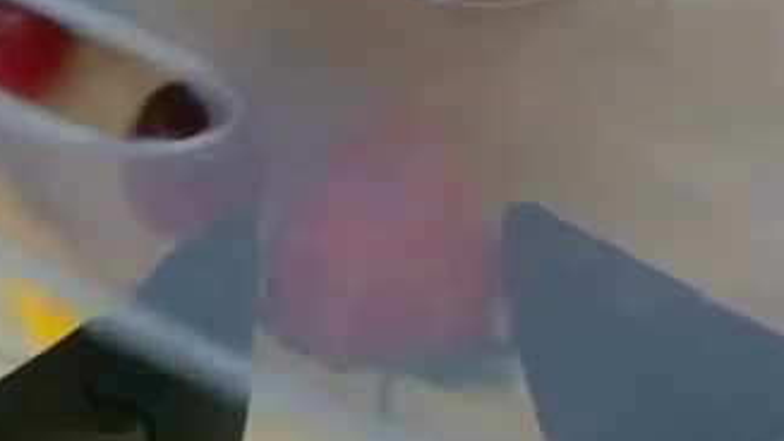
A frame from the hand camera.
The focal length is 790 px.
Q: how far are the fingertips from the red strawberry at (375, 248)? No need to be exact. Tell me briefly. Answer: Approximately 17 millimeters.
